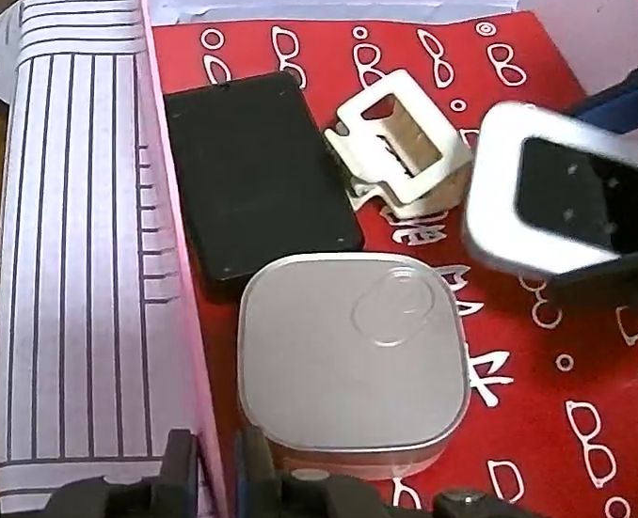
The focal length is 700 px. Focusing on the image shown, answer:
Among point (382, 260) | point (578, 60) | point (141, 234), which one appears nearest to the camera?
point (382, 260)

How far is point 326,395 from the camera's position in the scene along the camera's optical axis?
215 mm

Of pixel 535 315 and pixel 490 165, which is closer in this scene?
pixel 490 165

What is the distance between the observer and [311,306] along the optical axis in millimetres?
232

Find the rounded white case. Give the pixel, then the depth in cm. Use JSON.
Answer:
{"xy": [347, 360], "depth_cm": 22.3}

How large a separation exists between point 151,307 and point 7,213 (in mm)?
78

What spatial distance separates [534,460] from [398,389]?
61 millimetres

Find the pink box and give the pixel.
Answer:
(173, 228)

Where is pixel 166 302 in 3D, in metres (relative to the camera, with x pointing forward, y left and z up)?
(0.254, 0.056, -0.016)

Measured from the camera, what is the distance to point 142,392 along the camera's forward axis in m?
0.236

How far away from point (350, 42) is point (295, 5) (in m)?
0.032

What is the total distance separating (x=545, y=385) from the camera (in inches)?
9.77

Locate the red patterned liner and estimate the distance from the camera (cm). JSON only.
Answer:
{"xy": [625, 416], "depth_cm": 24.0}

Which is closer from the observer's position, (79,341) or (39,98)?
(79,341)

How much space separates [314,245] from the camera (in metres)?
0.254

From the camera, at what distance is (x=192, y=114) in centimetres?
27.4

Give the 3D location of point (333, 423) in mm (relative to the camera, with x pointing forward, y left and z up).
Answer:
(210, -5, -50)

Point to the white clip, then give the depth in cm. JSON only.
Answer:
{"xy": [399, 144], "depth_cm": 28.1}

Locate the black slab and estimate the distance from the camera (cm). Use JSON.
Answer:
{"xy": [258, 181], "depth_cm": 26.3}

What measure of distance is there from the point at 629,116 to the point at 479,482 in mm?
135

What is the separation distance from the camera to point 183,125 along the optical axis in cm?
27.1

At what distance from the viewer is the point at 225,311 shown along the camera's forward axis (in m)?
0.247
